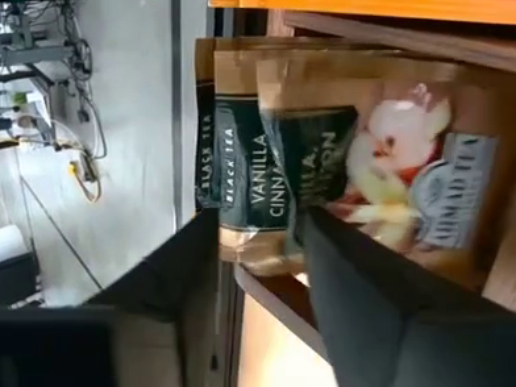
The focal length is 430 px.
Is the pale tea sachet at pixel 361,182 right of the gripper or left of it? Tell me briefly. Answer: In this image, the pale tea sachet at pixel 361,182 sits on the gripper's right.
